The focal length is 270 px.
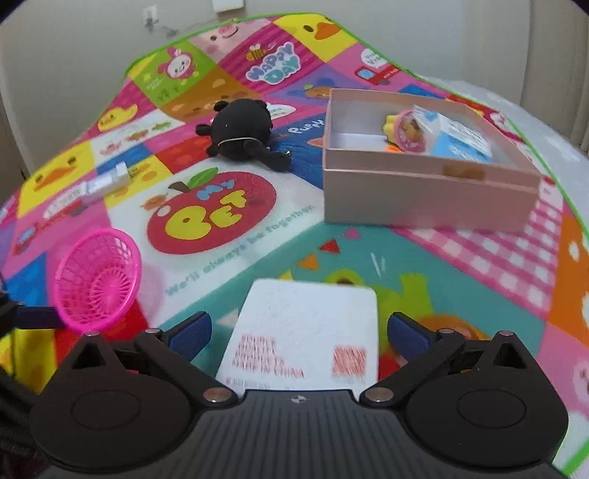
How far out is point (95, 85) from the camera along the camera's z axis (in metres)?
1.042

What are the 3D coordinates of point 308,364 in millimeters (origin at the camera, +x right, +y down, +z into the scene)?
(4, 55, 118)

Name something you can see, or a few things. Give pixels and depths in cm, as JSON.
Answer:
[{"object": "open pink container", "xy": [427, 191], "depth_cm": 19.1}]

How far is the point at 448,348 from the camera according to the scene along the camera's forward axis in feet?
0.238

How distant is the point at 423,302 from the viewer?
0.532 ft

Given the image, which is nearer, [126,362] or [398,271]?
[126,362]

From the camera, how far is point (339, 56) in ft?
1.940

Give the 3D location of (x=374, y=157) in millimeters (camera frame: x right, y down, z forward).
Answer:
(54, -63, 182)

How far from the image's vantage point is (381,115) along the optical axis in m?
0.332

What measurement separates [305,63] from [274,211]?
0.562m

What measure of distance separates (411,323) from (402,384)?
5.1 centimetres

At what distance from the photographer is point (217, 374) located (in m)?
0.120

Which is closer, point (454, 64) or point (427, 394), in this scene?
point (427, 394)

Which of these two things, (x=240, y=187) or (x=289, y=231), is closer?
(x=289, y=231)

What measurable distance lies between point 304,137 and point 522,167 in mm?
279

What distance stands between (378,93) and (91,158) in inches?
21.25

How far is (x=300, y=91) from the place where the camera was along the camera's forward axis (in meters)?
0.558

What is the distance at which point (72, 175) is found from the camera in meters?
0.372
